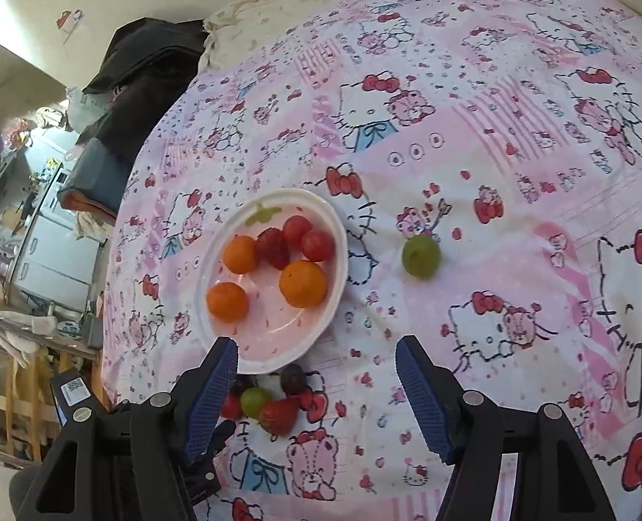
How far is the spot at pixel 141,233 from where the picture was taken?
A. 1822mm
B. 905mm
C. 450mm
C. 450mm
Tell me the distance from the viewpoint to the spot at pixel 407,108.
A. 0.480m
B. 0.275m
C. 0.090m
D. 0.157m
B. 0.275m
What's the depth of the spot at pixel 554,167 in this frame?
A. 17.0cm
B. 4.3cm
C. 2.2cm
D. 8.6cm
A. 17.0cm
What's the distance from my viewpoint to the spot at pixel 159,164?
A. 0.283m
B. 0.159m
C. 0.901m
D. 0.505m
D. 0.505m
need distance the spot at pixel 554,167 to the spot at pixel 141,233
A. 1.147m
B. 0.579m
B. 0.579m
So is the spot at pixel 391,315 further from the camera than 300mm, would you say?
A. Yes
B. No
B. No
